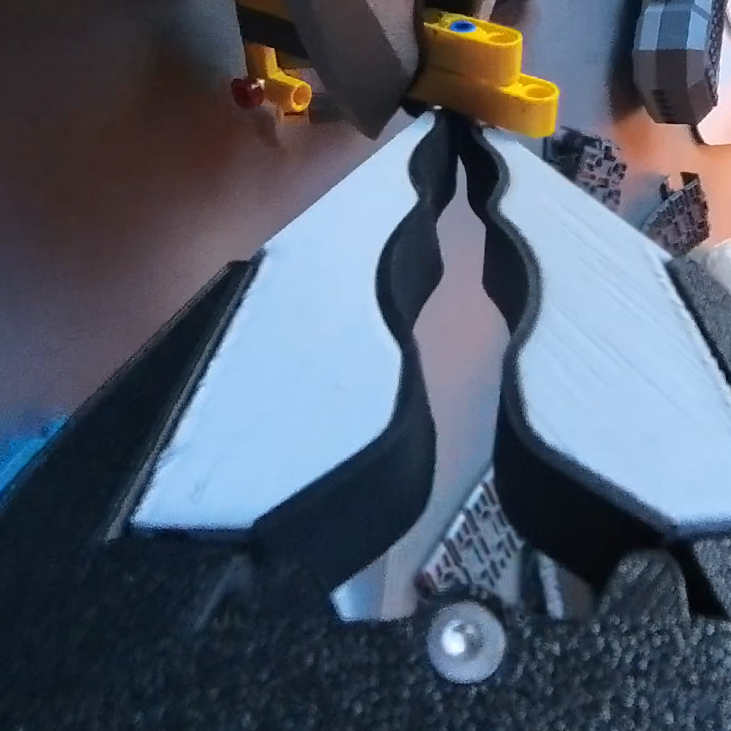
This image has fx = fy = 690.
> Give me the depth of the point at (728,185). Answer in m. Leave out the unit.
0.428
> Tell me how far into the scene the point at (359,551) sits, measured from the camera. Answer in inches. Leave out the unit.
3.1
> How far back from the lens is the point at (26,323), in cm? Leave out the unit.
14.7
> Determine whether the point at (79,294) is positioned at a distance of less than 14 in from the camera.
Yes.
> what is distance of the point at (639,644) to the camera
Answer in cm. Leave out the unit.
5.5
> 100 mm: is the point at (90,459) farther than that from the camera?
No.
